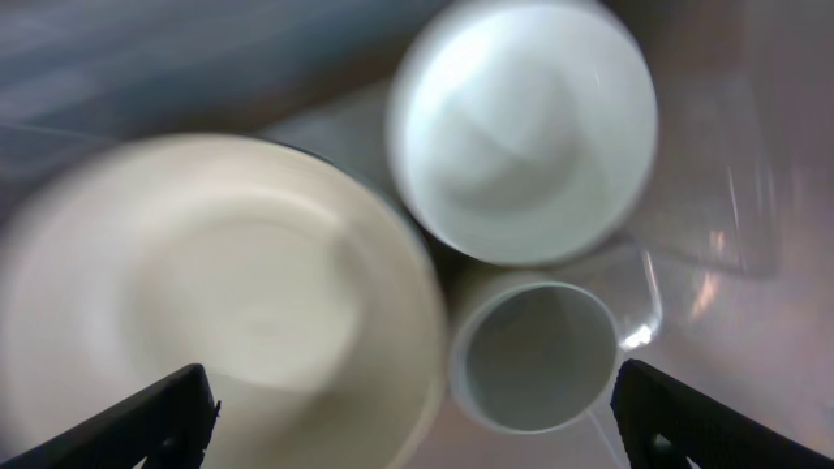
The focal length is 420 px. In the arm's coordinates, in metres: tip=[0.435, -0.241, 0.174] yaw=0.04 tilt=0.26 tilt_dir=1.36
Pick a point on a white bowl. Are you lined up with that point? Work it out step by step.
White bowl: pixel (523, 112)
Going straight down, the gripper lands at: (401, 255)
Gap right in the picture ≈ 0.070 m
Gap up in the picture ≈ 0.073 m
Picture right, in the arm's axes = (cos(yaw), sin(yaw)) = (cos(0.04), sin(0.04)) = (0.999, 0.040)
Picture up, in the arm's axes = (-sin(yaw), cos(yaw)) = (-0.040, 0.999)
Move = gap right × picture right + gap up × picture up = 0.070 × (0.999, 0.040) + 0.073 × (-0.040, 0.999) = (0.067, 0.076) m
Target = tip + move = (0.435, -0.241) + (0.067, 0.076) = (0.502, -0.165) m
Distance to move = √(0.067² + 0.076²) = 0.101 m
Lined up (within 0.02 m)? 0.101 ≥ 0.02, so no
